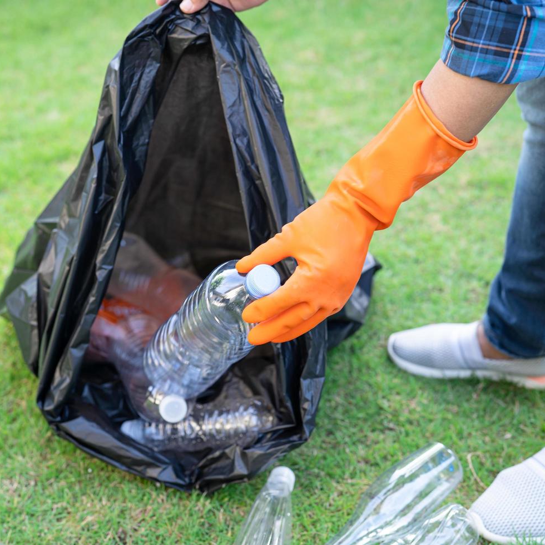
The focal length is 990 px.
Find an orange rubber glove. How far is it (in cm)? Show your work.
Position in the image: (348, 221)
Edges: (250, 341), (434, 116)
Apparent size = √((434 - 250)² + (341 - 116)²) = 291 px
Actual size ≈ 25.1 cm
Depth = focal length · actual size / apparent size = 990 · 25.1 / 291 = 85.4 cm
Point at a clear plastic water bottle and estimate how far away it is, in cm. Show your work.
Position in the image: (199, 342)
Edges: (142, 416), (259, 266)
Apparent size = √((259 - 142)² + (416 - 266)²) = 190 px
Actual size ≈ 20.3 cm
Depth = focal length · actual size / apparent size = 990 · 20.3 / 190 = 105.8 cm
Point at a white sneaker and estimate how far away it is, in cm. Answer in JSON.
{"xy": [469, 358], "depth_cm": 114.9}
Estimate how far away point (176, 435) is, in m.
1.077
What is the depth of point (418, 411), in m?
1.119
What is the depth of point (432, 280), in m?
1.330
